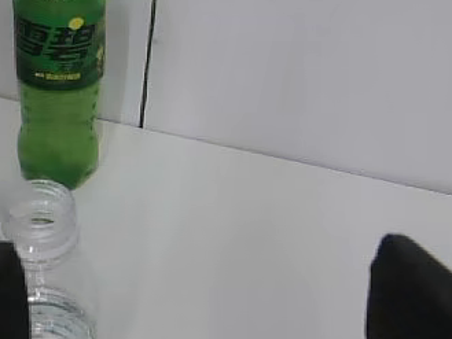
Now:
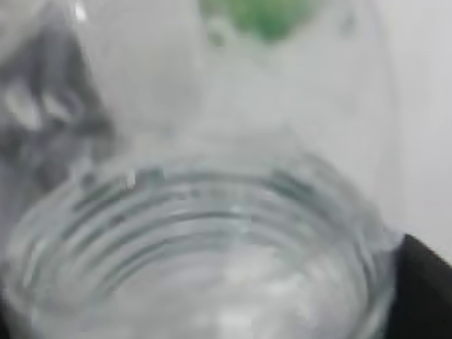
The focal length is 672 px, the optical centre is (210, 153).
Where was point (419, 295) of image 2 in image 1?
on the gripper
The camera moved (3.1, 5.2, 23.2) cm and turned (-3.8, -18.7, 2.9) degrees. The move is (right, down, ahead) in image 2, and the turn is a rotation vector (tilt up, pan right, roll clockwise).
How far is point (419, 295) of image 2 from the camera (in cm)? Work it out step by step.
In image 1: it moves with the camera, so can't triangulate
Depth by eye: about 10.0 cm
